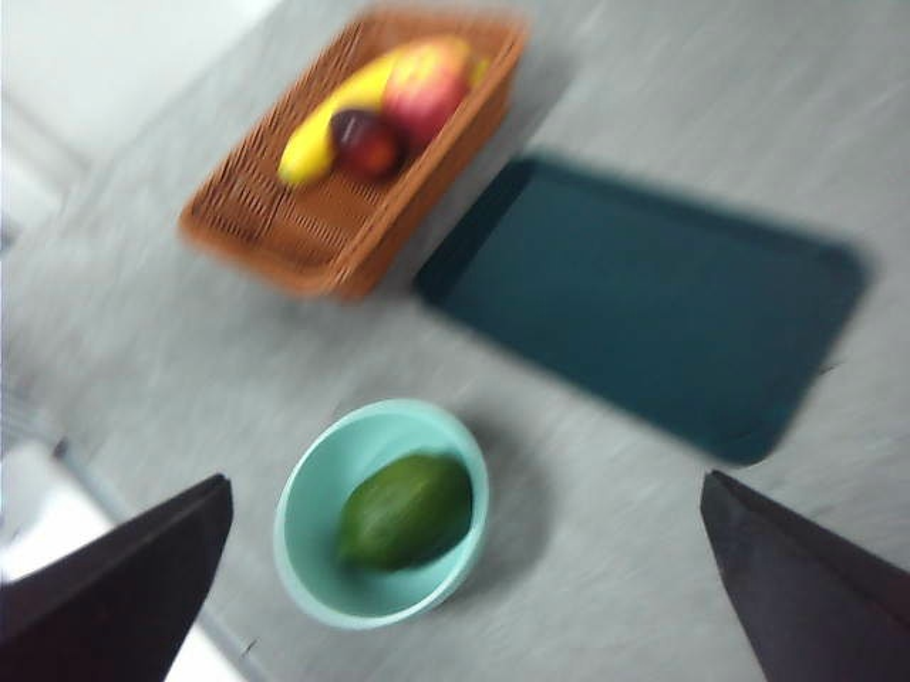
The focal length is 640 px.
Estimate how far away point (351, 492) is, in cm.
36.4
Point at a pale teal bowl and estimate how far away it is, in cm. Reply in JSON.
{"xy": [319, 515], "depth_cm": 37.4}
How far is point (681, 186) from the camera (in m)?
0.465
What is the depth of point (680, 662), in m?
0.315
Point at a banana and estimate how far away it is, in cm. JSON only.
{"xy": [307, 151], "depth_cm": 55.0}
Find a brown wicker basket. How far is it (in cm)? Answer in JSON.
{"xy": [357, 152], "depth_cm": 51.8}
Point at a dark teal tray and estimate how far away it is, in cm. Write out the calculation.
Location: (647, 301)
Opposite edges: (481, 197), (822, 371)
Span in pixels = √((822 - 481)² + (371 - 197)²) = 383 px
Real span ≈ 27.4 cm
Distance from the camera = focal length · real span / span in pixels = 640 · 27.4 / 383 = 45.8 cm
